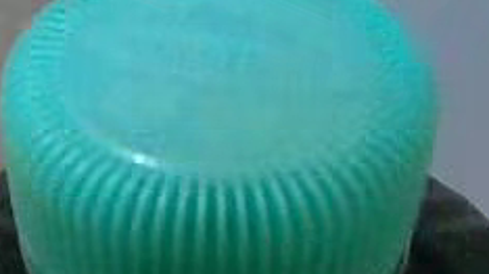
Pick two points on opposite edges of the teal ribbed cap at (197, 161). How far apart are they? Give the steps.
Real size ≈ 3.4 cm
Opposite edges: (5, 161), (431, 161)
Apparent size = 431 − 5 = 426 px
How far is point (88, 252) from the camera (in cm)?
6.2
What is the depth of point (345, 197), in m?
0.061
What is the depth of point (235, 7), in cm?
7.2
